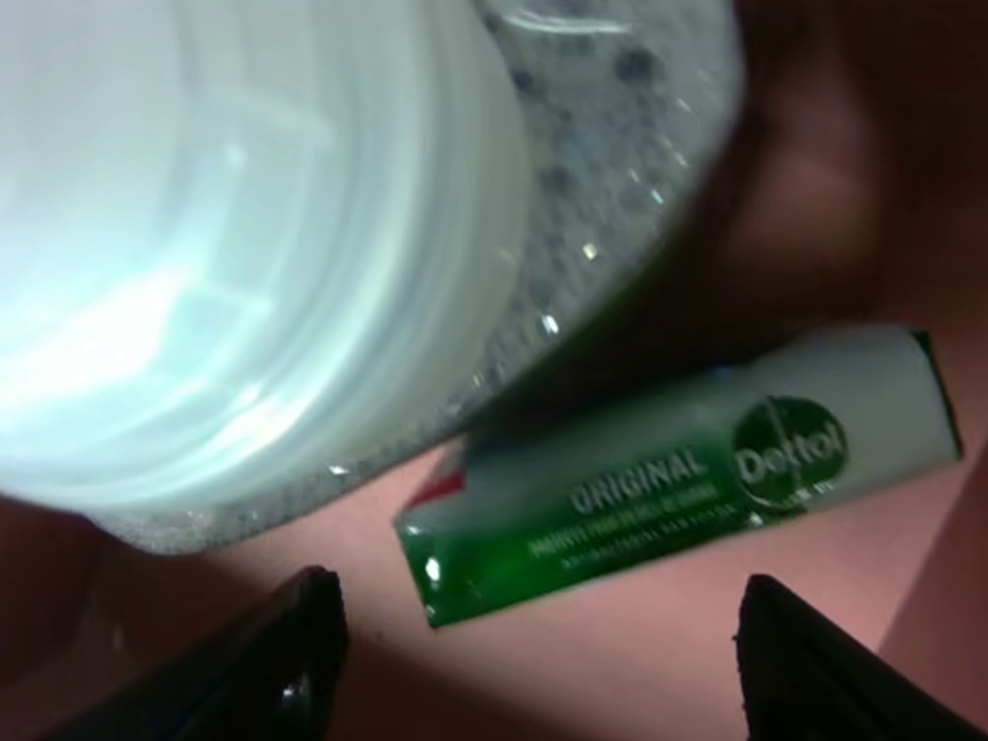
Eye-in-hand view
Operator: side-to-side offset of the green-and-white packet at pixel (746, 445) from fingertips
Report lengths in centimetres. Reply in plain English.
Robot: About 3.2 centimetres to the right.
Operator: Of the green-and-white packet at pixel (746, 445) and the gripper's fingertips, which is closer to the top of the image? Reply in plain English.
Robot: The green-and-white packet at pixel (746, 445) is nearer the top of the image than the gripper's fingertips.
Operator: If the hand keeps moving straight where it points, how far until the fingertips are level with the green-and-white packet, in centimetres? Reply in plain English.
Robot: Still 1.2 centimetres.
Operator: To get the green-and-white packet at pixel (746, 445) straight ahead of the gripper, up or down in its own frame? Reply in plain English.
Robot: Shift up.
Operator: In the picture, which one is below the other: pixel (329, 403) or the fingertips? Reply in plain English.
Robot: The fingertips appear below pixel (329, 403) in the picture.
